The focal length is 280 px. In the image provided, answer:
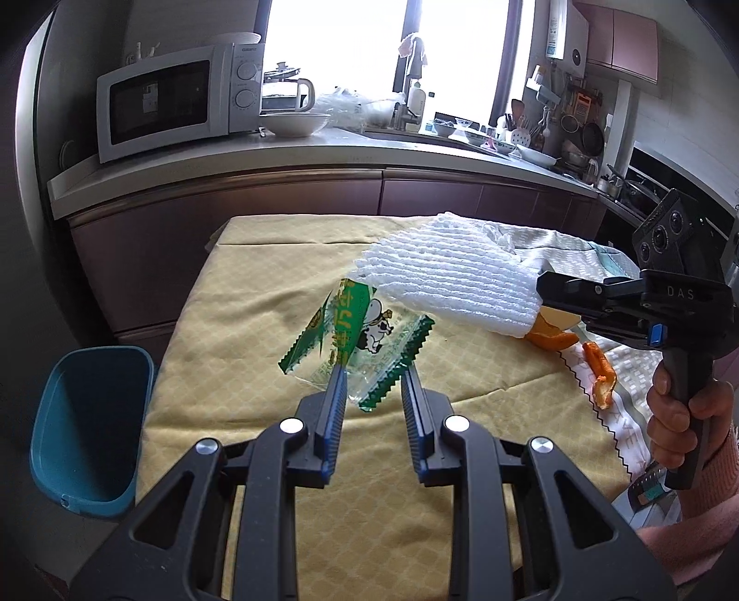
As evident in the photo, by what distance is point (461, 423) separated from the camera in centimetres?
7.8

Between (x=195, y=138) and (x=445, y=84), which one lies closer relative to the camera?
(x=195, y=138)

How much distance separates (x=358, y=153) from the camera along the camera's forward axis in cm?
53.8

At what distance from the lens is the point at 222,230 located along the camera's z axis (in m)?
0.379

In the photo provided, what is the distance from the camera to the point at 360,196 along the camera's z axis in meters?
0.599

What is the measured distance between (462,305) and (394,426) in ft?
0.292

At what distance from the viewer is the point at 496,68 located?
1.153 m

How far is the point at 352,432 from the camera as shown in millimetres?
164

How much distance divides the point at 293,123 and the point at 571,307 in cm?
66.5

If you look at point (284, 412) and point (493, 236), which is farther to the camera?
point (493, 236)

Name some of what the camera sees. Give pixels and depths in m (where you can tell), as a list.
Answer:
- microwave (175,97): 0.407 m
- yellow tablecloth (258,323): 0.224 m
- blue bin (88,425)
- bowl (295,124): 0.561 m

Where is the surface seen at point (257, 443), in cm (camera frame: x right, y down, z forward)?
(-3.2, 4.0, 6.8)

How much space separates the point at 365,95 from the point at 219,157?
72.3 cm

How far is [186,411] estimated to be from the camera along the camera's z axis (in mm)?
149

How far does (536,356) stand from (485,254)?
14.1 centimetres

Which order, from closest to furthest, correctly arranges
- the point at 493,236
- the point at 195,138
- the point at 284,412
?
1. the point at 284,412
2. the point at 493,236
3. the point at 195,138

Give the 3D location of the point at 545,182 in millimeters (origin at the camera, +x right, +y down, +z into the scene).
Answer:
(645, -436, 857)

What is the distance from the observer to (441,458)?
0.069 m
